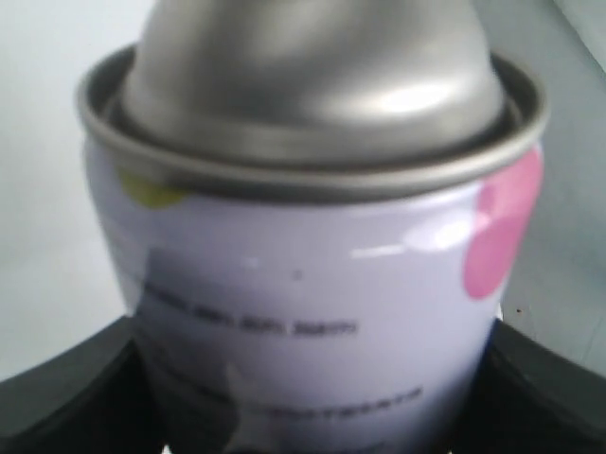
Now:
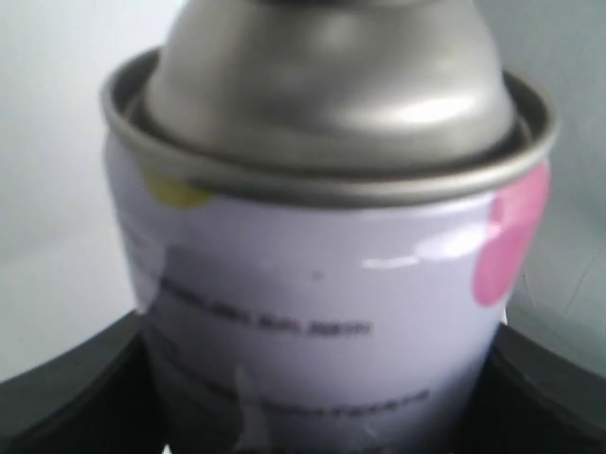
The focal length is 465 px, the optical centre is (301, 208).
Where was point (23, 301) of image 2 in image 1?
[54, 351]
